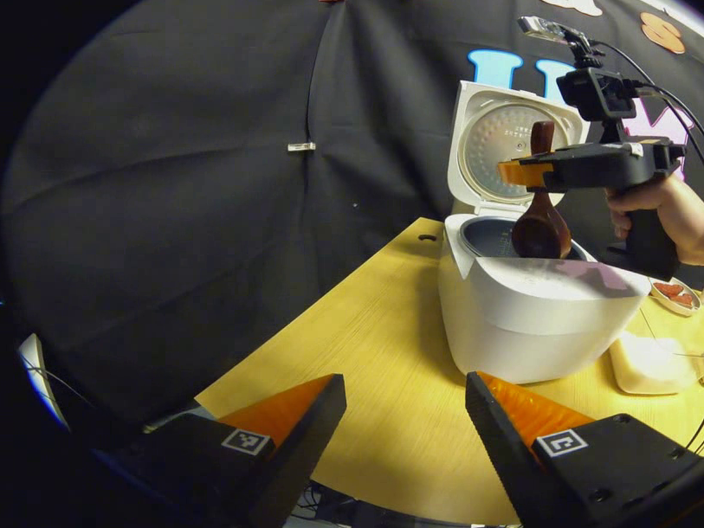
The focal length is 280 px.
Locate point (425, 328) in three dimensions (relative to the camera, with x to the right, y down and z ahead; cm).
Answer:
(11.2, 11.6, 41.1)

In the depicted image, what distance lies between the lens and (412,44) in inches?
22.90

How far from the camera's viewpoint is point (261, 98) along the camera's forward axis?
2.014 ft

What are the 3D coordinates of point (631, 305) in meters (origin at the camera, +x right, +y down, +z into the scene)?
(0.277, 0.054, 0.168)

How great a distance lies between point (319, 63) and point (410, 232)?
0.708 meters

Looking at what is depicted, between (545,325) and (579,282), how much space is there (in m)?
0.057

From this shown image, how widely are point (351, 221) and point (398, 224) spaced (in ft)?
0.553

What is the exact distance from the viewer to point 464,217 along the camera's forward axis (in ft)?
1.442

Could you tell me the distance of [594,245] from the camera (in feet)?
1.970

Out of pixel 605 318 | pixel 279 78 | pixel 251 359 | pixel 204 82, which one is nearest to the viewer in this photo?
pixel 605 318

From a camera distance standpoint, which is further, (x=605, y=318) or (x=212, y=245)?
(x=212, y=245)

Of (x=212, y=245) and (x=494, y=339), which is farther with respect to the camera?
(x=212, y=245)

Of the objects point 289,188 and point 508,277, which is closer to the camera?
point 508,277

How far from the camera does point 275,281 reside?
36.79 inches

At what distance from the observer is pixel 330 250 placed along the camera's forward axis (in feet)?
3.279

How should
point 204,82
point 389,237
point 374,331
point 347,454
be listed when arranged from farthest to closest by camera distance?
1. point 389,237
2. point 204,82
3. point 374,331
4. point 347,454

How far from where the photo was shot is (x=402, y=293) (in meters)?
0.501

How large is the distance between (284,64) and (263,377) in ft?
2.862

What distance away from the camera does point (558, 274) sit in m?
0.201

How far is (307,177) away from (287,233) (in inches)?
8.77

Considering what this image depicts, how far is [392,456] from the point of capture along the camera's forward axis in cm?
22.2

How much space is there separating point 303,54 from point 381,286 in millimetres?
822

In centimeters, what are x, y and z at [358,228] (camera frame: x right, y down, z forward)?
(2.0, -14.5, 98.1)
